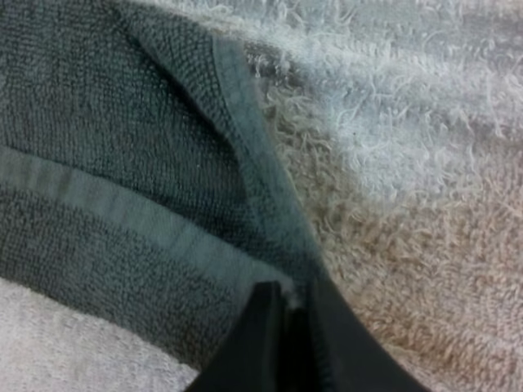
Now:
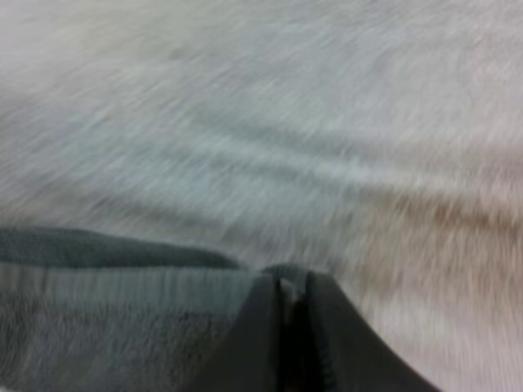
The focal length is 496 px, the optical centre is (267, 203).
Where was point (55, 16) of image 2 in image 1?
out of view
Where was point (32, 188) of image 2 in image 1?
out of view
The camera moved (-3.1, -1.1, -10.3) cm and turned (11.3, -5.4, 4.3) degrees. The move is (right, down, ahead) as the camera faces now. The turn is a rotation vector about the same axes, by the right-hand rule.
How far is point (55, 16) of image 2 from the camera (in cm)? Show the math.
Match in image 1: out of view, so can't triangulate
Depth by eye ≈ 35.7 cm
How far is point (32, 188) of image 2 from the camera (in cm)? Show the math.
Match in image 1: out of view, so can't triangulate
Depth by eye ≈ 35.2 cm
